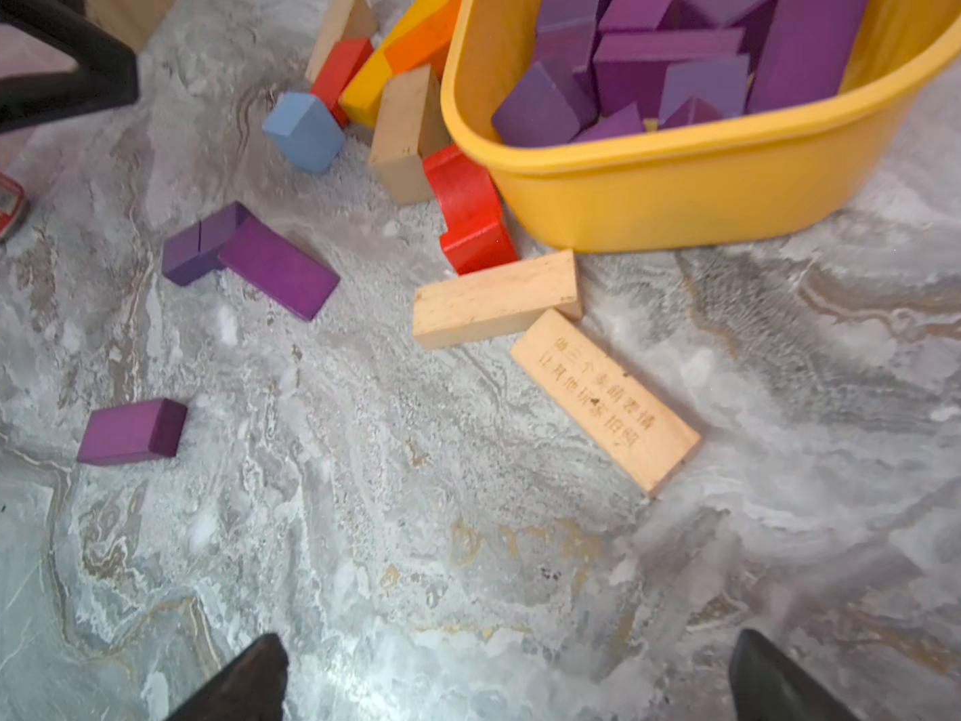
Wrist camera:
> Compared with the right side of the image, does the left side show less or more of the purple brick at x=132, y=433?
more
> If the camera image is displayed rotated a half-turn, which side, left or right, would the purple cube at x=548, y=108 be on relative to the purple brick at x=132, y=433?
left
